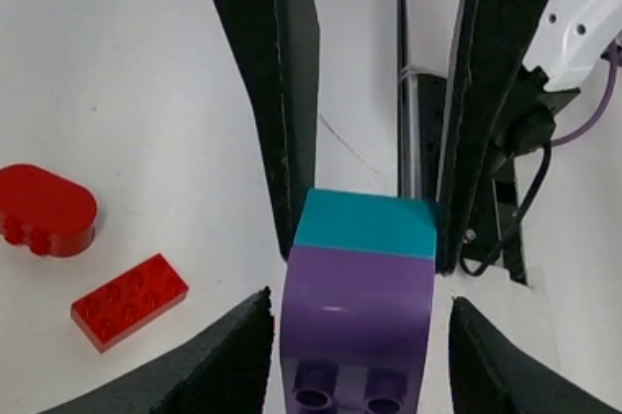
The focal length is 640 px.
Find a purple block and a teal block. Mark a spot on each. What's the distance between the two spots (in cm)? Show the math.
Purple block: pixel (357, 308), depth ≈ 13.2 cm
Teal block: pixel (339, 220), depth ≈ 14.4 cm
Difference in the image plane ≈ 1.9 cm
Depth difference = 14.4 - 13.2 = 1.2 cm
Total distance = √(difference in the image plane² + depth difference²) = √(1.9² + 1.2²) = 2.2 cm
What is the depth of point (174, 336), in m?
0.414
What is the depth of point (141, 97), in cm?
49.3
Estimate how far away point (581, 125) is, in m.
0.723
